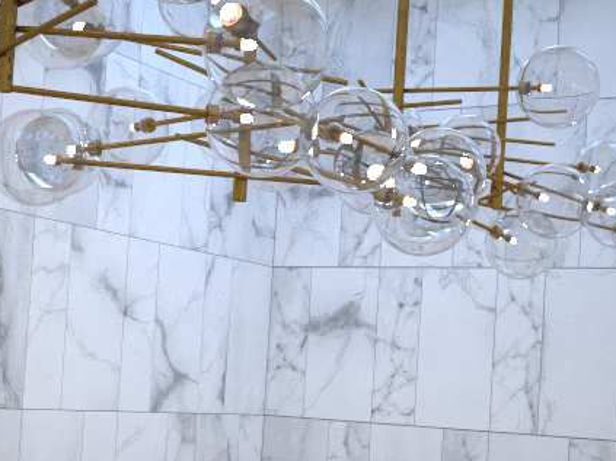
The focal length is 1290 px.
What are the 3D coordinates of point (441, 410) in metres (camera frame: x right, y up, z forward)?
(1.04, -1.40, 9.97)

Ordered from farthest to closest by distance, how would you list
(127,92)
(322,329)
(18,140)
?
(322,329)
(127,92)
(18,140)

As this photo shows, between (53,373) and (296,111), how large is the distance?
5654 millimetres

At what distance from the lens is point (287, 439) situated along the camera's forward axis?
10.6 meters

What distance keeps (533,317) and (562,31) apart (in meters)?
2.16

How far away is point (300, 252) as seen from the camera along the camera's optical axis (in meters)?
10.8

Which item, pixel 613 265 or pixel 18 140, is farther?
pixel 613 265

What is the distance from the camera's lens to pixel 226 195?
1029cm

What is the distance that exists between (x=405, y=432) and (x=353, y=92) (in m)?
7.02

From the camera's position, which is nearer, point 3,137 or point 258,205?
point 3,137

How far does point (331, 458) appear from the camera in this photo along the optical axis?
409 inches

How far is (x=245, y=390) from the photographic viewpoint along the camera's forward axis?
10.5 meters

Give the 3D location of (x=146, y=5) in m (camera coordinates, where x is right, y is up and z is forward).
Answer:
(-1.16, 1.61, 9.41)

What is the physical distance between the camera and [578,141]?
975cm

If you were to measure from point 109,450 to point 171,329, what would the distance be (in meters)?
1.11

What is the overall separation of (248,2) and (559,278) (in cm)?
721

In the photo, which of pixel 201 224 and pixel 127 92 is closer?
pixel 127 92

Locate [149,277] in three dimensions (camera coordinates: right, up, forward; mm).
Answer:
(-1157, -339, 9376)

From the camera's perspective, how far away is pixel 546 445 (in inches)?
375

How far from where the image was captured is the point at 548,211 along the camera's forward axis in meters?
4.80

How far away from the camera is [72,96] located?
3128 mm

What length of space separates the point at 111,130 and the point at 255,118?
1.29 metres

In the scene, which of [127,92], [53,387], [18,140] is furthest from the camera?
[53,387]
